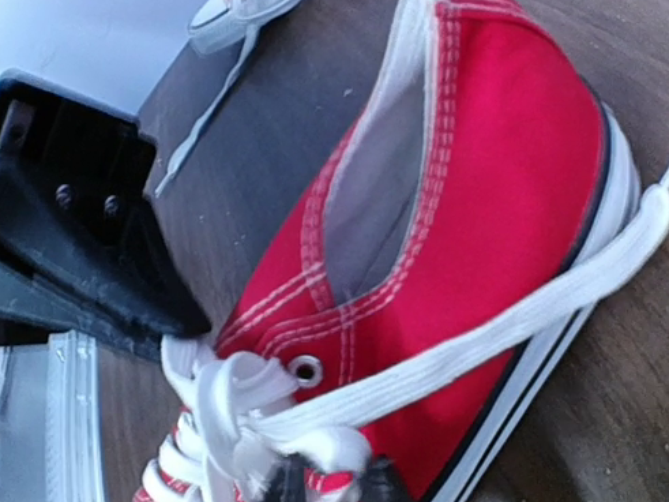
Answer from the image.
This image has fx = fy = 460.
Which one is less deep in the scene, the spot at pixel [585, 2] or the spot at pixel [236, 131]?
Going with the spot at pixel [585, 2].
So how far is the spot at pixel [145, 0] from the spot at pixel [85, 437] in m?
0.504 m or so.
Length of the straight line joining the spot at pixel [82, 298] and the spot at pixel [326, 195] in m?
My estimate is 0.073 m.
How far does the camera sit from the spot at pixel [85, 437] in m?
Looks like 0.308 m.
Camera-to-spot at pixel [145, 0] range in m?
0.496 m from the camera.
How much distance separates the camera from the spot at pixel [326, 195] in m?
The depth is 0.109 m.
